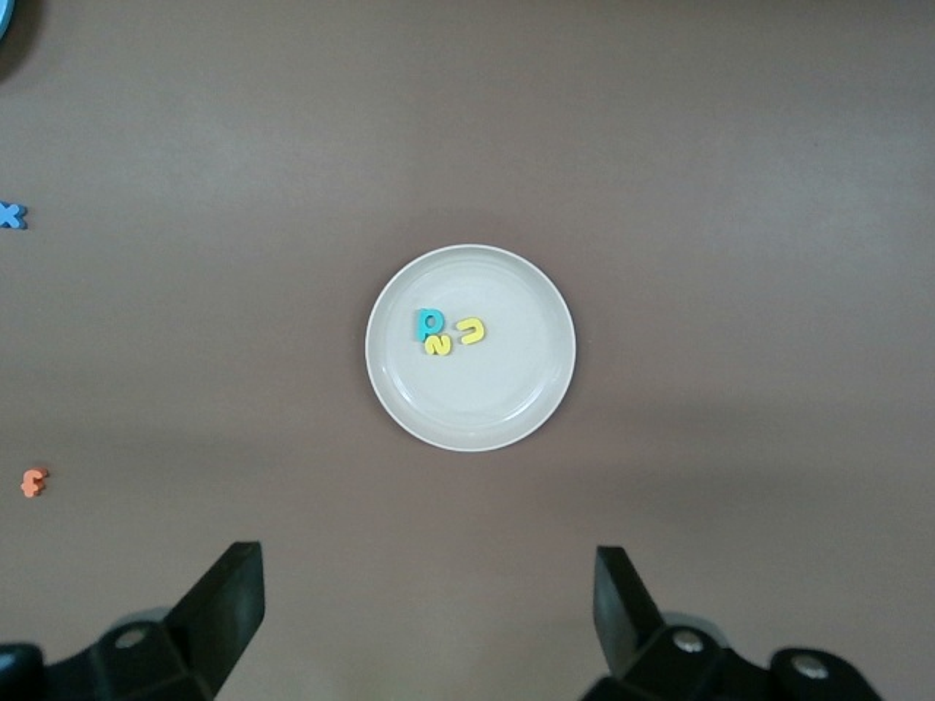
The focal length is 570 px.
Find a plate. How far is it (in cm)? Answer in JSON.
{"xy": [478, 397], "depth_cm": 56.1}
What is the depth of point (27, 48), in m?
0.51
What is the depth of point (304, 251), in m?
0.54
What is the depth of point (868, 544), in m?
0.59
